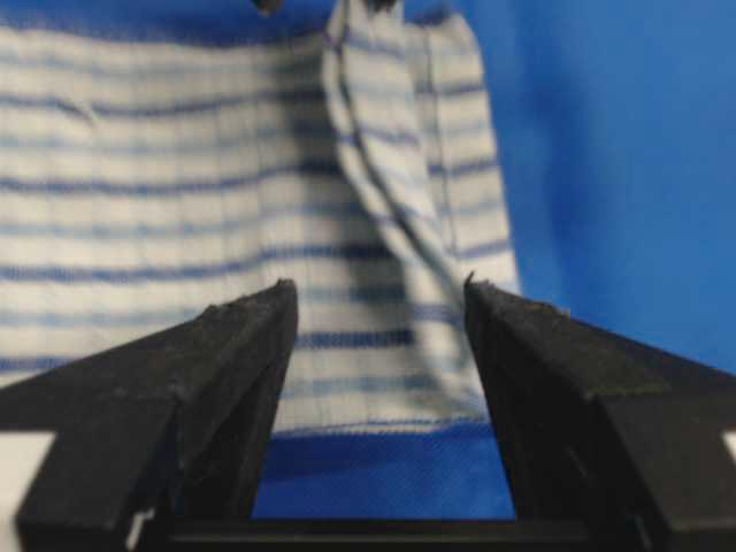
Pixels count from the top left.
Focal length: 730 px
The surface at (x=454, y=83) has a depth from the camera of 24.3 centimetres.
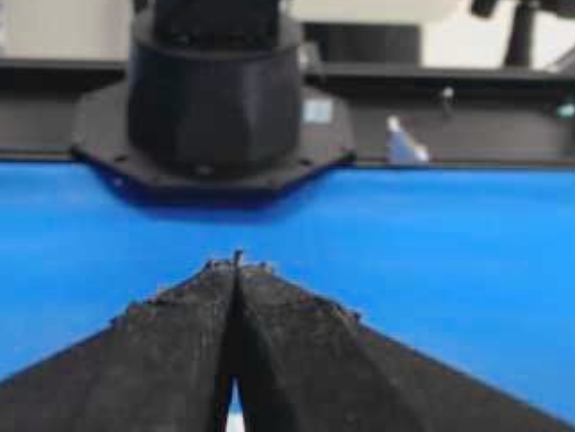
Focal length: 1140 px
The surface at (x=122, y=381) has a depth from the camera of 9.5 centimetres.
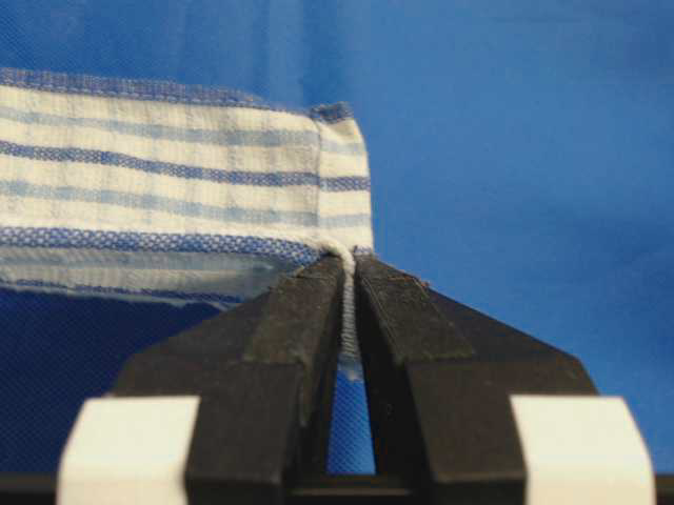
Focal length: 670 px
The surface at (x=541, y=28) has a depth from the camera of 27.0 centimetres.
